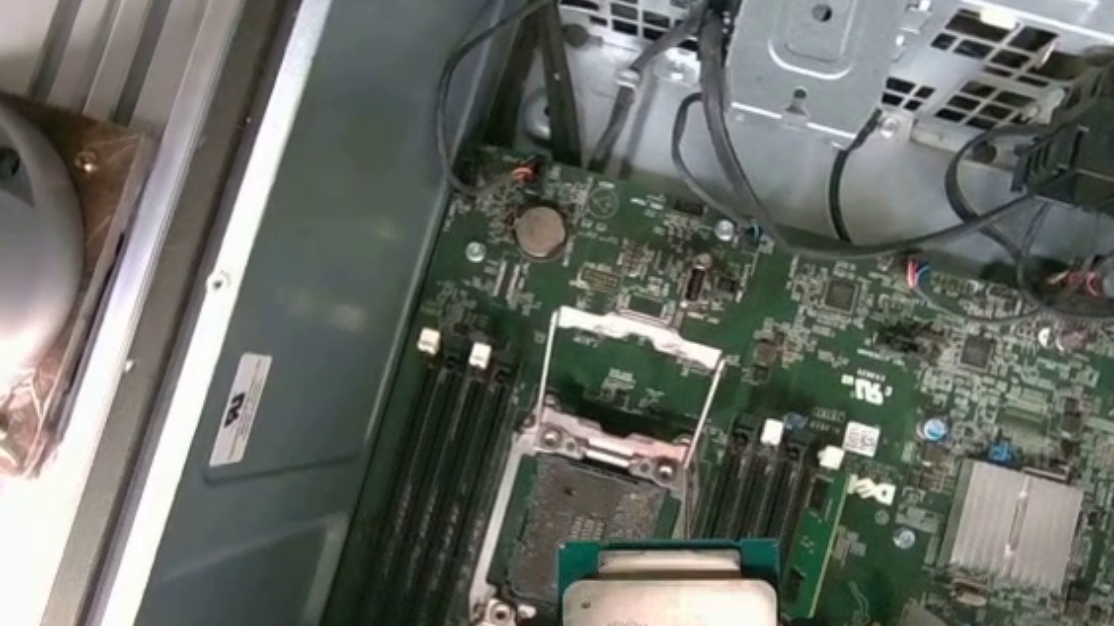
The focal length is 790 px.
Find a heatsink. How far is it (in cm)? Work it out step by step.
Position in the image: (1020, 522)
Opposite edges: (950, 513), (1073, 541)
Span in the image = sqrt((1073 - 950)**2 + (541 - 513)**2) = 126 px
Actual span ~ 4.7 cm
Depth = focal length * actual span / span in the image = 790 * 4.7 / 126 = 29.5 cm
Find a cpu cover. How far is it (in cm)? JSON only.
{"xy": [636, 330], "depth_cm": 31.5}
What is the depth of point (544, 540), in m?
0.307
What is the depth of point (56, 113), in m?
0.338
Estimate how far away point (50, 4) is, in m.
0.355
